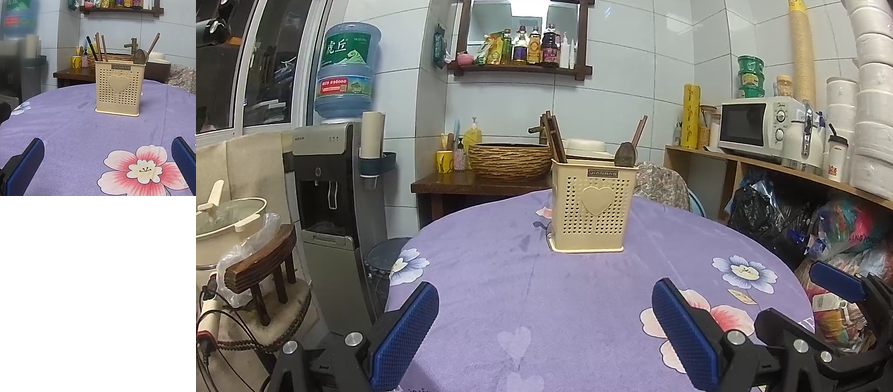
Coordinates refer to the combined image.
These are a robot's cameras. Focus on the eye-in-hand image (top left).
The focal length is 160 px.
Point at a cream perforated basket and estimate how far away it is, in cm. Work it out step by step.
Location: (119, 87)
Endpoints: (114, 114), (120, 60)
Span in the image = sqrt((120 - 114)^2 + (114 - 60)^2) = 54 px
Actual span ≈ 15.9 cm
Depth = focal length * actual span / span in the image = 160 * 15.9 / 54 = 47.1 cm
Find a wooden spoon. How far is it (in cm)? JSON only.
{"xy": [139, 56], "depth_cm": 42.9}
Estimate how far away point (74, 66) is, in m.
1.38
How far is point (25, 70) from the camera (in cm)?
100.7
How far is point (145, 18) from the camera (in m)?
1.31
